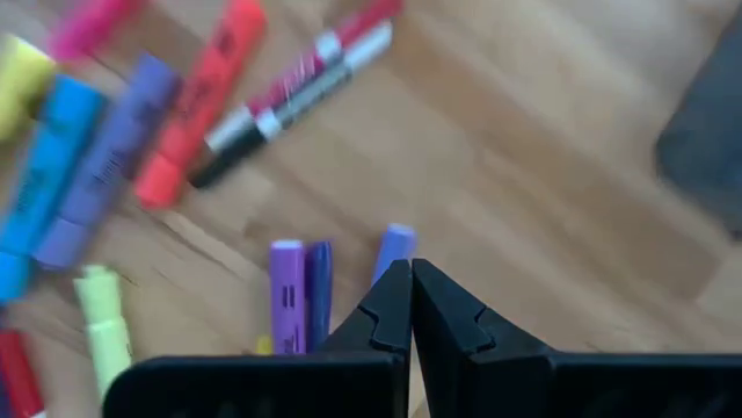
Q: How long would the purple marker @ (135, 116) be if I held it up to a ruler? Tell me briefly.
A: Roughly 11.9cm.
Q: Next, the distance between the purple marker @ (135, 116) and the purple highlighter @ (400, 237). Tell me briefly.
A: Approximately 15.1cm.
